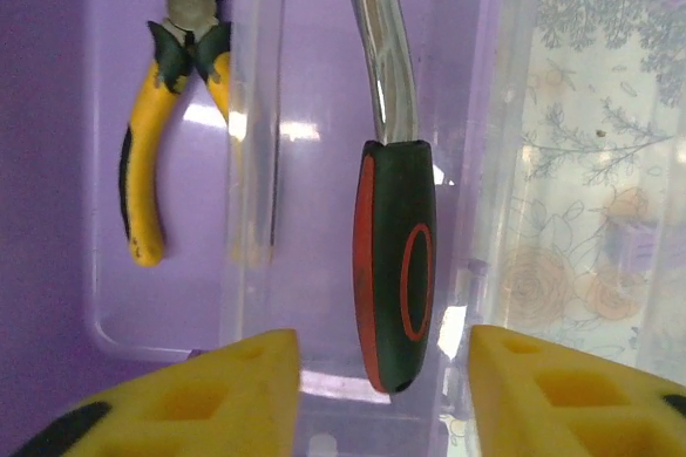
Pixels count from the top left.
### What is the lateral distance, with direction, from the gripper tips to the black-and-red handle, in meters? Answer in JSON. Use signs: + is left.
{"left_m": -0.003}

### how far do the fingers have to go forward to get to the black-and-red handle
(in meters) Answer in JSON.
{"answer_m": 0.017}

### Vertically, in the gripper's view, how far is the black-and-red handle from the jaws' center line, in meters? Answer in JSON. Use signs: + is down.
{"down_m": -0.010}

